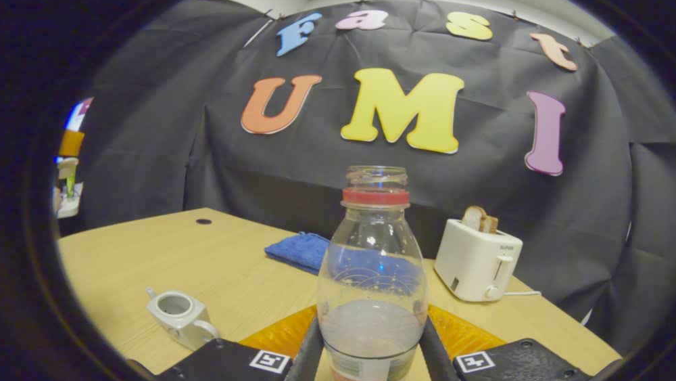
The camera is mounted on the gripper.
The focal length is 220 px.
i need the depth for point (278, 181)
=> 29.5 inches
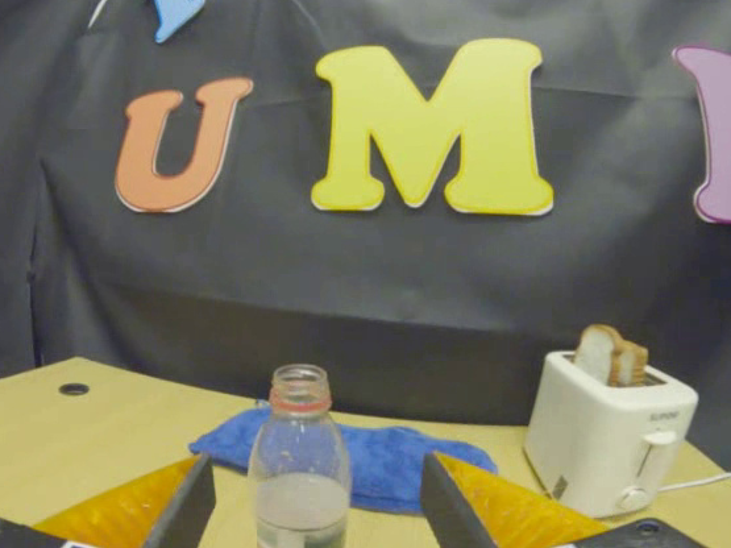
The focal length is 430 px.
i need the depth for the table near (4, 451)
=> 14.3 inches
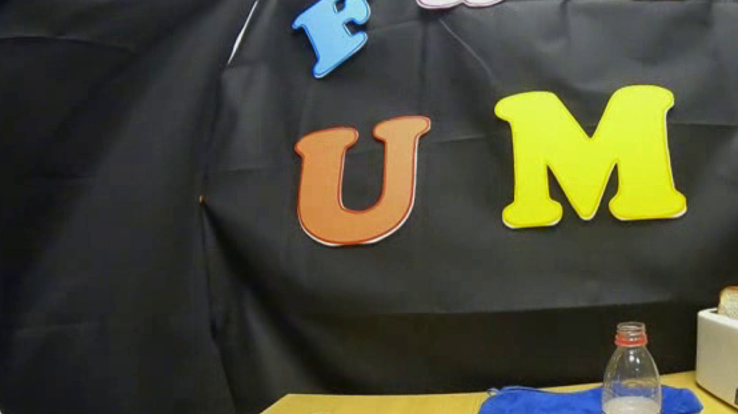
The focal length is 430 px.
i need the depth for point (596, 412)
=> 17.8 inches
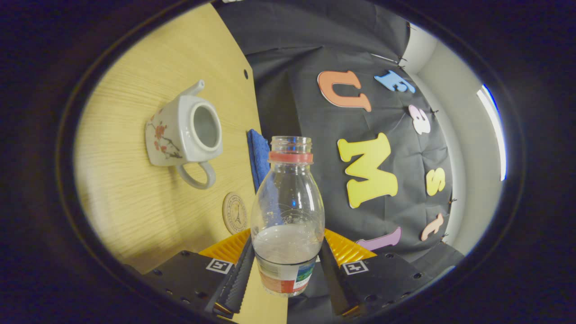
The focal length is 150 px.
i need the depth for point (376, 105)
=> 23.7 inches
